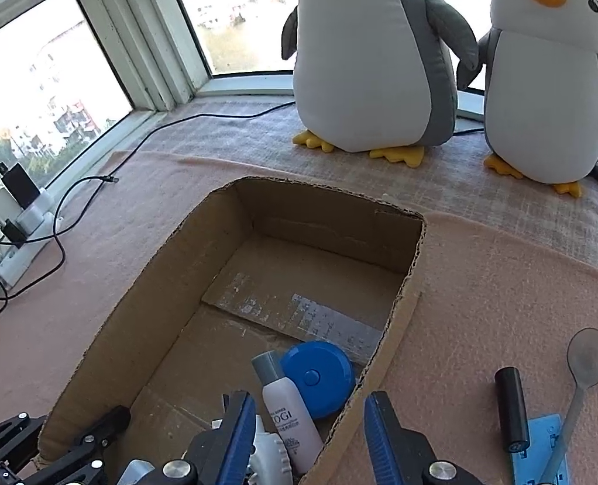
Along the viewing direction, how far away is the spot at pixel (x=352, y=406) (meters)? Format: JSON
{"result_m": 0.149}
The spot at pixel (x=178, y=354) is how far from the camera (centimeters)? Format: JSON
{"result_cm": 25.7}
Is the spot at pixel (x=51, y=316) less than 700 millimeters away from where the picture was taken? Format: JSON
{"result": true}
